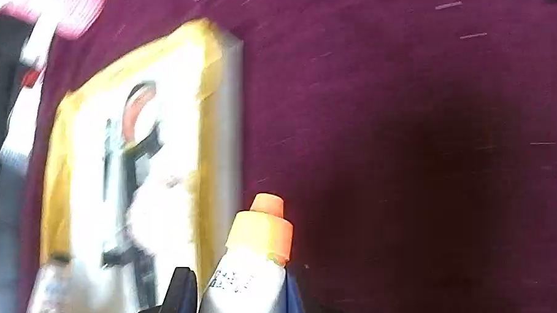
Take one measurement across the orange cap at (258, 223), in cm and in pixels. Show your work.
True size ~ 1.9 cm
Edges: (235, 217), (292, 233)
Apparent size = sqrt((292 - 235)**2 + (233 - 217)**2) = 59 px
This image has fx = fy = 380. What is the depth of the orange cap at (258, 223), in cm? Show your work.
Distance from the camera = focal length * true size / apparent size = 380 * 1.9 / 59 = 12.2 cm
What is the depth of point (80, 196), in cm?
33.7
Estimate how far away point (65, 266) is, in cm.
24.2
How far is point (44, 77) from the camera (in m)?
0.501
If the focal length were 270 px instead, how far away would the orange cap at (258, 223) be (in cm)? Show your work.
Distance from the camera = focal length * true size / apparent size = 270 * 1.9 / 59 = 8.7 cm
